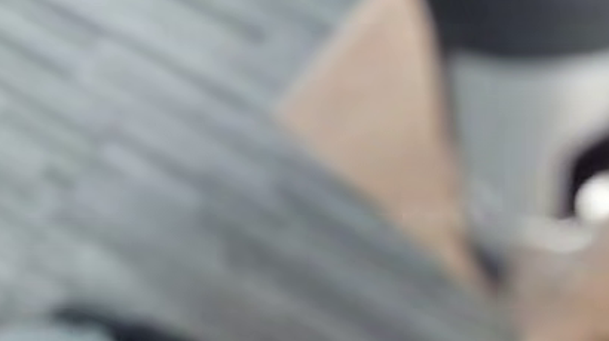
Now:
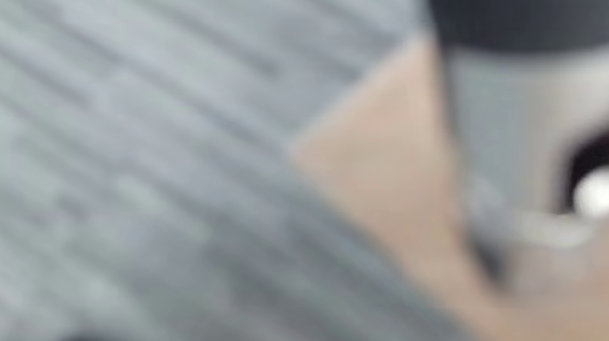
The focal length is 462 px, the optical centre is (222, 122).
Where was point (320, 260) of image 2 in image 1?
[310, 220]
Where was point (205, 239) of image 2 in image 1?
[195, 204]
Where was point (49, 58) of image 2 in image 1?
[28, 30]
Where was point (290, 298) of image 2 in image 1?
[282, 258]
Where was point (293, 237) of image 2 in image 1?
[283, 199]
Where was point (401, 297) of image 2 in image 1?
[393, 252]
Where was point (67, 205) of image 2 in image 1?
[53, 176]
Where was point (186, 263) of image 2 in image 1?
[176, 228]
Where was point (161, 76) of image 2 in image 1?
[143, 44]
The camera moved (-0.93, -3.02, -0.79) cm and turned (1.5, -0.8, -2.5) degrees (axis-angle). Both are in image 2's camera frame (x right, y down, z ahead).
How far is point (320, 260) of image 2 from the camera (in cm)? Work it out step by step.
Match in image 1: (310, 220)
Lens distortion: small
Corrected for the turn = (310, 220) rotated by (-1.5, 0.8, 2.5) degrees = (313, 237)
Disparity in y = 237 − 260 = -23 px
Pixels from centre = 237 − 122 = 115 px
Depth = (focal length × move down − pixels from centre × move ahead) ÷ disparity = (462 × (-3.02) − 115 × (-0.79)) ÷ (-23) = (-1395.24 − (-90.85)) ÷ (-23) = -1304.39 ÷ (-23) = 56.7 cm
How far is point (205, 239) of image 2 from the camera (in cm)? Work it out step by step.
Match in image 1: (195, 204)
Lens distortion: small
Corrected for the turn = (195, 204) rotated by (-1.5, 0.8, 2.5) degrees = (198, 215)
Disparity in y = 215 − 239 = -24 px
Pixels from centre = 215 − 122 = 93 px
Depth = (focal length × move down − pixels from centre × move ahead) ÷ disparity = (462 × (-3.02) − 93 × (-0.79)) ÷ (-24) = (-1395.24 − (-73.47)) ÷ (-24) = -1321.77 ÷ (-24) = 55.1 cm
